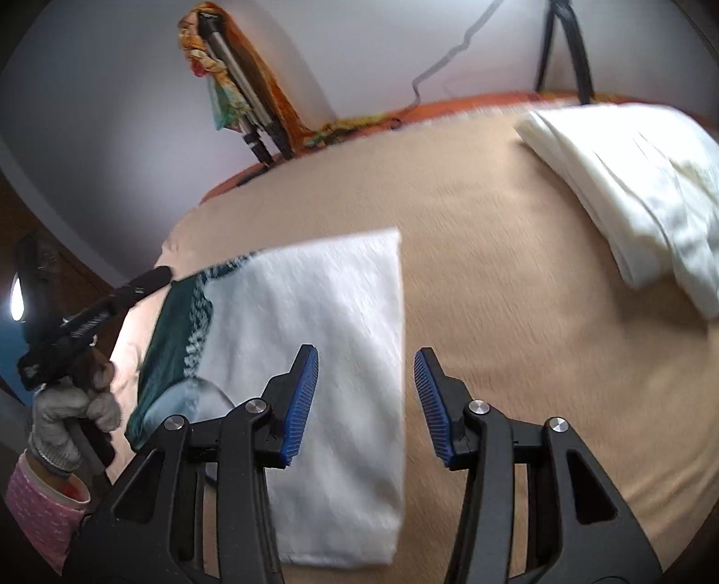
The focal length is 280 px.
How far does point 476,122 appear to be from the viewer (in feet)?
0.850

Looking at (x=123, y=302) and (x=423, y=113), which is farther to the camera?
(x=423, y=113)

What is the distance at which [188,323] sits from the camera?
27.0cm

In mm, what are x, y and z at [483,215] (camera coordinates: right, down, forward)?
(89, -55, 183)

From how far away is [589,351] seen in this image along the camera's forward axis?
4.16 inches

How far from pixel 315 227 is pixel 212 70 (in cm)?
30.9

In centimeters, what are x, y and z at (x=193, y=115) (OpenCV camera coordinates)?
(-33.2, -34.8, 40.2)

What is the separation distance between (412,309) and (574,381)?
10.5 centimetres

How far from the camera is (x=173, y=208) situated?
668mm

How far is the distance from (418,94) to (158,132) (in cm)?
56.1

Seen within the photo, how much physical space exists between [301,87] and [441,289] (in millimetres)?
398

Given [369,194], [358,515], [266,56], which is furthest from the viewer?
[266,56]

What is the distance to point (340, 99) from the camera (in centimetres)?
36.7

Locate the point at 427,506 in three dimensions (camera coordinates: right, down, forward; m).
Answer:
(0.033, 0.104, 0.103)

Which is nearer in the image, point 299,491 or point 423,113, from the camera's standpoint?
point 299,491

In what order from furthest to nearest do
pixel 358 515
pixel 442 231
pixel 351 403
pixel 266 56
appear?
1. pixel 266 56
2. pixel 442 231
3. pixel 351 403
4. pixel 358 515

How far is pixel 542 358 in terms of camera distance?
0.117 metres

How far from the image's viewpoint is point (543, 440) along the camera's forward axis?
0.196 feet

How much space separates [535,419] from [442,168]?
21.7 centimetres

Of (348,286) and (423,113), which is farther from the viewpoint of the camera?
(423,113)

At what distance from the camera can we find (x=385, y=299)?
0.593 ft

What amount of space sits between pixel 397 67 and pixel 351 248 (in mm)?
300

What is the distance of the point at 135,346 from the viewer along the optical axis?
345 mm
